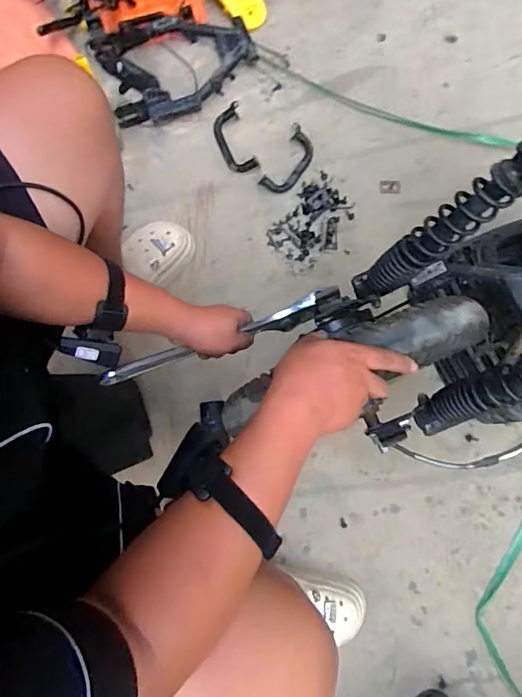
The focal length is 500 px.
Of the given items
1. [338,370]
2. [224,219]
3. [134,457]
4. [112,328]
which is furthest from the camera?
[224,219]

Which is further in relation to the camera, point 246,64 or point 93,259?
point 246,64

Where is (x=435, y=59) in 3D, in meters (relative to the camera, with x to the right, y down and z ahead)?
(0.389, -0.643, 1.102)

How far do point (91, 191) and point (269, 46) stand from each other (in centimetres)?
76.2

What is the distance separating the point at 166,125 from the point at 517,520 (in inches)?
42.09

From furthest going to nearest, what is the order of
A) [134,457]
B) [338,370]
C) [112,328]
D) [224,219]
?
1. [224,219]
2. [134,457]
3. [112,328]
4. [338,370]

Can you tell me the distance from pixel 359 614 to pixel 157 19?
1.260m

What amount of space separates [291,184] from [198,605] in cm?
87.7

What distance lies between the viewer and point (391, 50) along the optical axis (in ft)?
3.615

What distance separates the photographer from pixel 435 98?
42.82 inches

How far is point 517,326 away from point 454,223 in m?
0.298

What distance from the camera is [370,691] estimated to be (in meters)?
0.873

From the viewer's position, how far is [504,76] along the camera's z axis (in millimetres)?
1112

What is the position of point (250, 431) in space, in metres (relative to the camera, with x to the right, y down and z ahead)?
(-0.009, 0.071, 0.427)

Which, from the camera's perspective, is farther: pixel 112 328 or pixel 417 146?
pixel 417 146

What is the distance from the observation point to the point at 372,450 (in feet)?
3.043

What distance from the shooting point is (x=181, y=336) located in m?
0.624

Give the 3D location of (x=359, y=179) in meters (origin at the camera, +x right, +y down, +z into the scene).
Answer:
(0.210, -0.360, 1.059)

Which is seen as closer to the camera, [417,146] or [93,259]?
[93,259]

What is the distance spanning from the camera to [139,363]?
631 millimetres

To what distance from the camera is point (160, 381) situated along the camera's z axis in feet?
3.179

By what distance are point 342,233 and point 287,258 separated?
129 mm

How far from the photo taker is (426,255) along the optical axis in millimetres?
599
